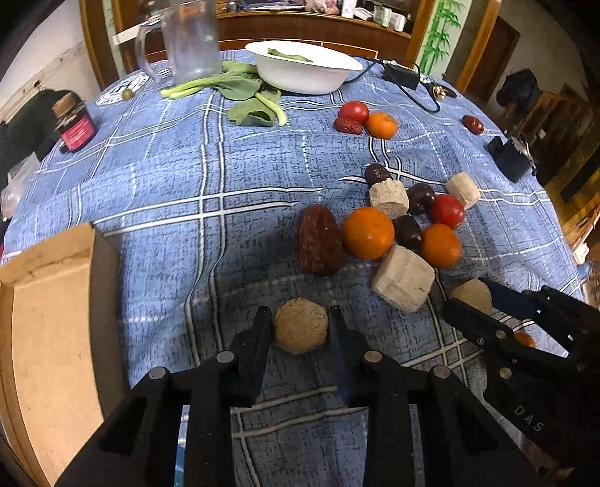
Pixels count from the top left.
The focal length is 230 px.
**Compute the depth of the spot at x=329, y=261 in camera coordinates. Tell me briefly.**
Roughly 0.127 metres from the viewpoint.

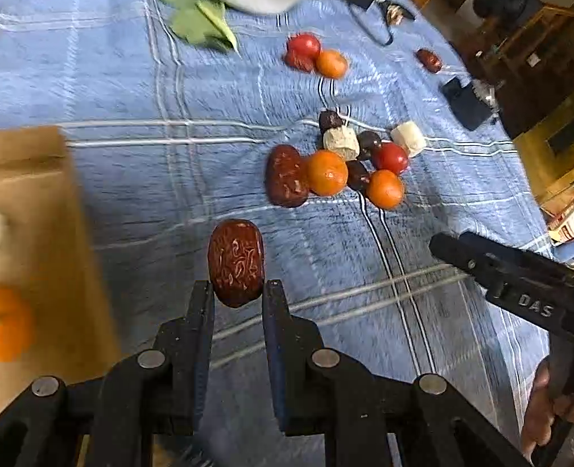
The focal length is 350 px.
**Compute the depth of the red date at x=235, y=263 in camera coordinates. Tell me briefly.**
Roughly 0.119 metres from the viewpoint.

